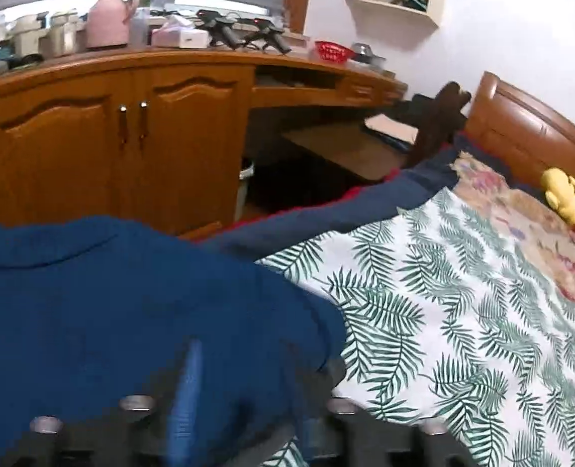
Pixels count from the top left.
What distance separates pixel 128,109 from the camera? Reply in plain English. 62.2cm.
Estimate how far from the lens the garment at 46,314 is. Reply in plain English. I'd say 14.0cm.
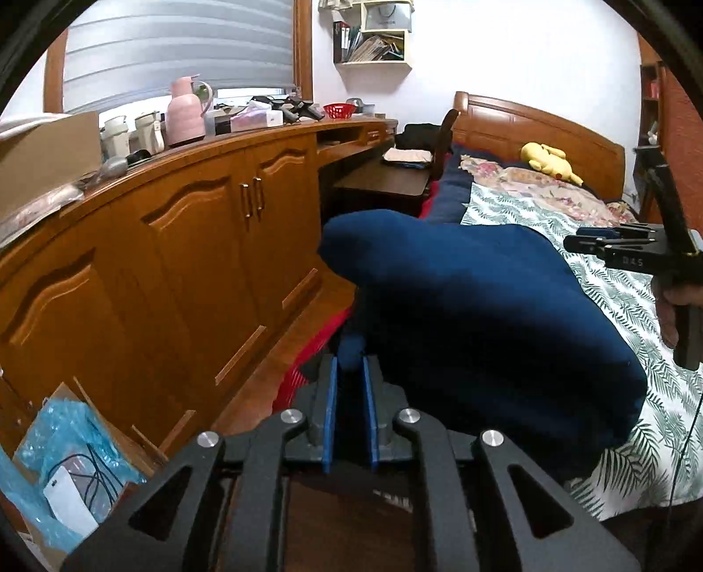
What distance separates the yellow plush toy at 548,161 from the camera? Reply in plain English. 124.4cm.
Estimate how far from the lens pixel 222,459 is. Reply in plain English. I'd say 5.7cm.
